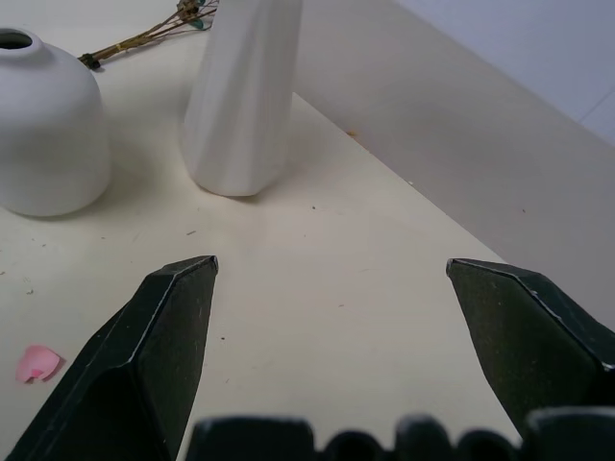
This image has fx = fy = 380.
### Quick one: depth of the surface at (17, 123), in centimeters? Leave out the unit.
18.6

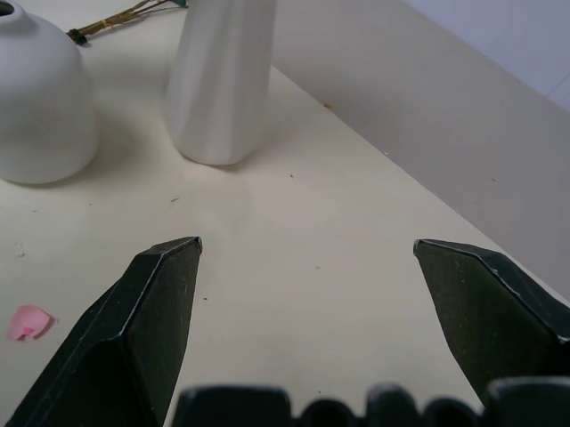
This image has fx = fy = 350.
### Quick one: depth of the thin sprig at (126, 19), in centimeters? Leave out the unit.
35.8

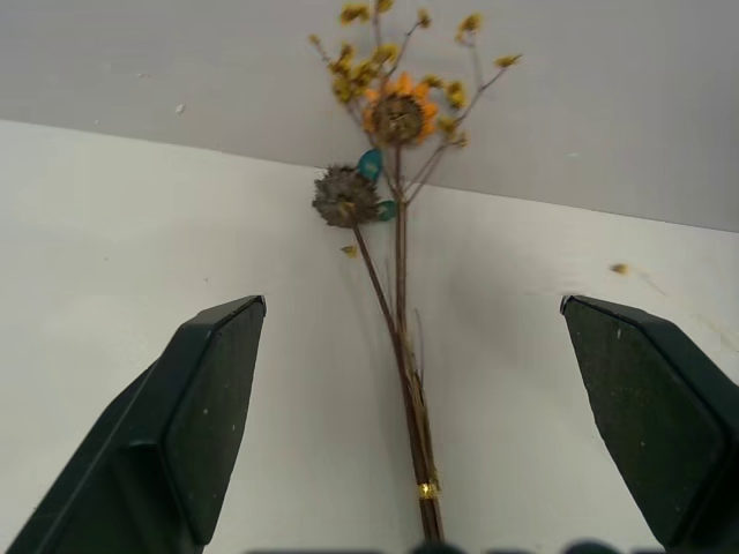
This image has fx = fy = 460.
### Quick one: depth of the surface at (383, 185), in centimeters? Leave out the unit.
22.9

